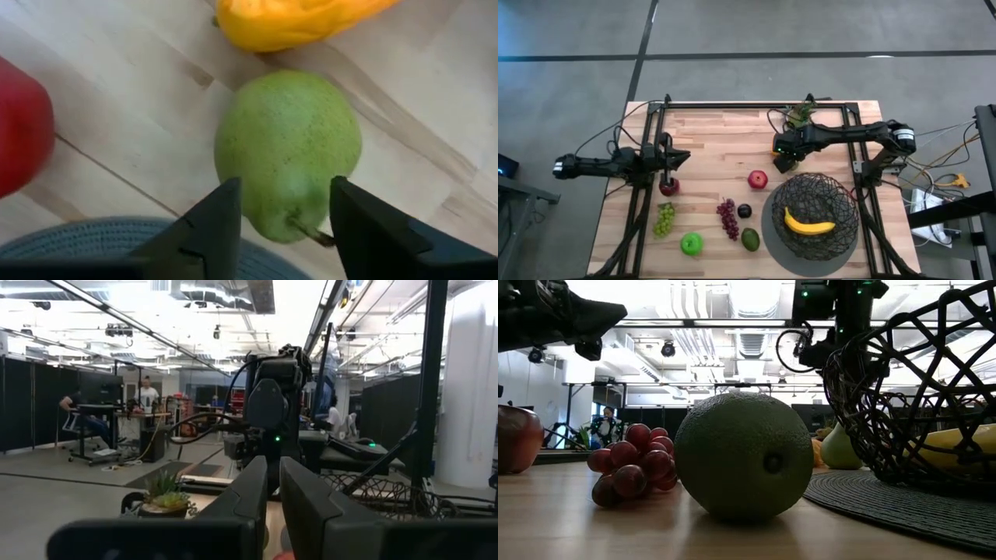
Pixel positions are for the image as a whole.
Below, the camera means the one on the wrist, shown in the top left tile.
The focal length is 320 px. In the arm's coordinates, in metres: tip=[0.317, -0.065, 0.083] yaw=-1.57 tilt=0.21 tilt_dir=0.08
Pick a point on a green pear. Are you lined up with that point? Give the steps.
Green pear: at (288, 152)
Where the gripper would land: (291, 182)
Offset right in the image ≈ 0.000 m
Offset up in the image ≈ 0.011 m
Image right, in the arm's axes = (cos(yaw), sin(yaw)) = (cos(-1.57), sin(-1.57)) = (0.001, -1.000)
Image up, in the arm's axes = (-sin(yaw), cos(yaw)) = (1.000, 0.001)
Move = offset right × image right + offset up × image up = 0.000 × (0.001, -1.000) + 0.011 × (1.000, 0.001) = (0.011, 0.000) m
Target = tip + move = (0.317, -0.065) + (0.011, 0.000) = (0.328, -0.065) m
Distance to move = √(0.011² + 0.000²) = 0.011 m
Lined up (within 0.02 m)? 0.011 < 0.02, so yes
